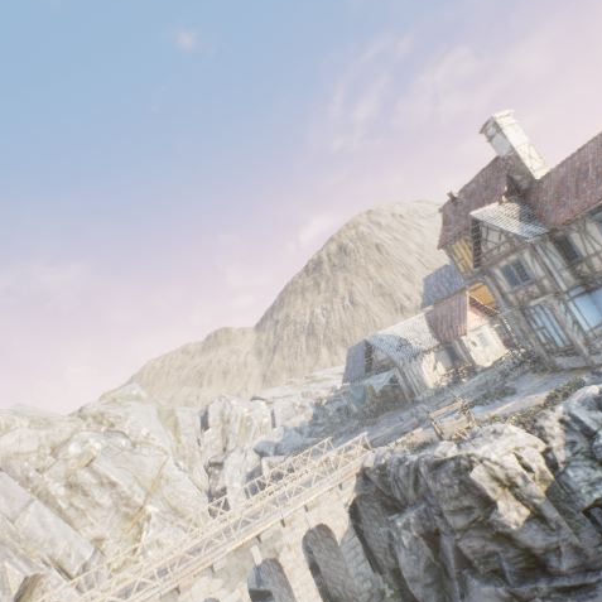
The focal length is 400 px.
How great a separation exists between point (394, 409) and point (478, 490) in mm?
19589

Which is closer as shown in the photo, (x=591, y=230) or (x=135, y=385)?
(x=591, y=230)

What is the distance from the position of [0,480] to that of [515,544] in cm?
2913

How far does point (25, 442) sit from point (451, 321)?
3598 cm

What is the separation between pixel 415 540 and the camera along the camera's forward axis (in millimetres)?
18775

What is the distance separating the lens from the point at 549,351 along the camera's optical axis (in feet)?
79.6

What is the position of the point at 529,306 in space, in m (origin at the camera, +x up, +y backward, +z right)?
(-0.24, -21.99, 11.79)

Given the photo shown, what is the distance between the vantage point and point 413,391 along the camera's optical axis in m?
34.5

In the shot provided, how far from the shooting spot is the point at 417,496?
18897 millimetres

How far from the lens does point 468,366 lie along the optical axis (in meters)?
34.6

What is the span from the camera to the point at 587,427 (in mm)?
15492

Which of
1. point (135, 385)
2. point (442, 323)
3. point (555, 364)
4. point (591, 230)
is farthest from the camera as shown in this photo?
point (135, 385)

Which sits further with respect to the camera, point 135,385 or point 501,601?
point 135,385

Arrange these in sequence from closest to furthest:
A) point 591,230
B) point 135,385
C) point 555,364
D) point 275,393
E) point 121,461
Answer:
1. point 591,230
2. point 555,364
3. point 121,461
4. point 135,385
5. point 275,393

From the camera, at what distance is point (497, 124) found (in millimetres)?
24862

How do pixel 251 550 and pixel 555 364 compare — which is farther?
pixel 555 364

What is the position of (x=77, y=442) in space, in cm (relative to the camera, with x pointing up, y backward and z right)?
(-1171, -3264, -1859)

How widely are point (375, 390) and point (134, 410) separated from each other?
23477 millimetres

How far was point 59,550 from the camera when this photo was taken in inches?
992

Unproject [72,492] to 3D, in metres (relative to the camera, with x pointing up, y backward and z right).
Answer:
(-14.46, -29.84, -17.30)

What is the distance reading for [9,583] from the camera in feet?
64.5

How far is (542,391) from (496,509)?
8.08 m

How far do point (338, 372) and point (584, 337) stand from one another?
39925 mm
